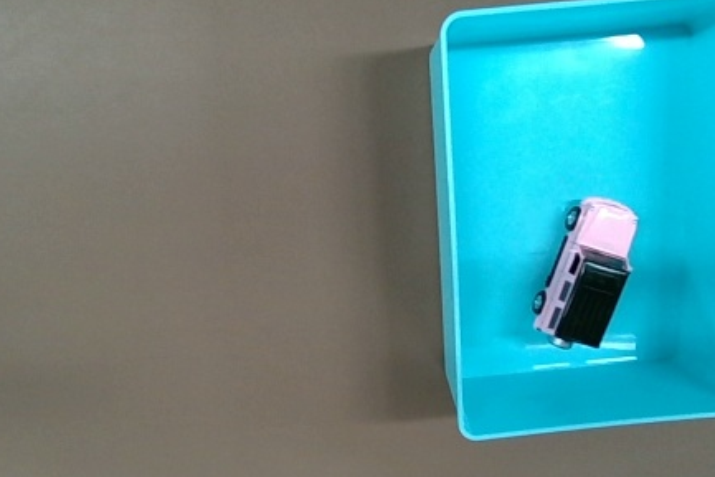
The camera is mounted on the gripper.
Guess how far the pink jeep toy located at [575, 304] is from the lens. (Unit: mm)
The pink jeep toy located at [575, 304] sits about 534 mm away.

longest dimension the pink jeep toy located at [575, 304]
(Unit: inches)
It's about 5.2 in long.

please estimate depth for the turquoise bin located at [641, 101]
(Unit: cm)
54.8 cm from the camera.

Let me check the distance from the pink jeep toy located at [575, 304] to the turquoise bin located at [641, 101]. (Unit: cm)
Best guess: 18.6 cm.

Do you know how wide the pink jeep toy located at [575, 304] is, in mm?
Maybe 59 mm.

